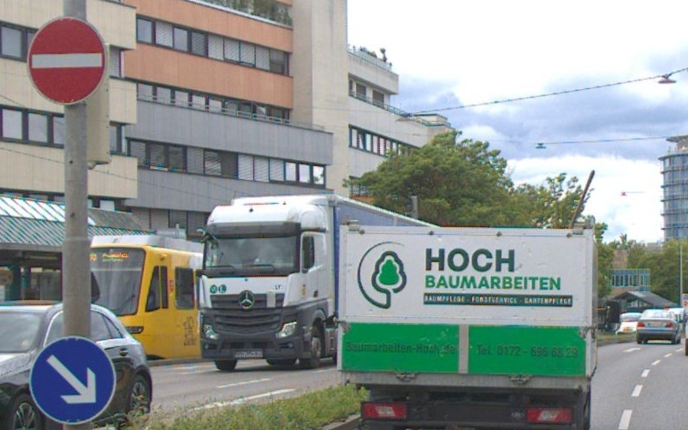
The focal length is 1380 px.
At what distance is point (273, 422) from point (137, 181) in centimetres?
6377

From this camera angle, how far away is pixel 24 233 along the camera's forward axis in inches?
1795

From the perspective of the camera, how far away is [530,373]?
11.0 metres

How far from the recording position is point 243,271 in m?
32.6

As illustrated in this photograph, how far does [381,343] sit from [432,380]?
0.50 m

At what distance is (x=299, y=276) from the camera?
32326mm

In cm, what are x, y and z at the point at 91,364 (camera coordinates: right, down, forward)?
(-177, 102, 1007)

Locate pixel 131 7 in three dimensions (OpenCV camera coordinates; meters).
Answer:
(-11.21, -10.52, 76.95)

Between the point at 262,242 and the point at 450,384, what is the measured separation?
2350cm

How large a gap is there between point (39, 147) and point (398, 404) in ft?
201

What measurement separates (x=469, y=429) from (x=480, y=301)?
1083 mm

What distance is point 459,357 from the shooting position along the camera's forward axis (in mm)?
11138

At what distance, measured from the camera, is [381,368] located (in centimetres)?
1127

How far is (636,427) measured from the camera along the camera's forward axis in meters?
16.7

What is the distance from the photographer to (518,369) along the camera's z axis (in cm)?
1111

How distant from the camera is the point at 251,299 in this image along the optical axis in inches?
1285

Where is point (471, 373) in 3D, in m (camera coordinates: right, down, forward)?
(1.02, 1.22, 11.12)
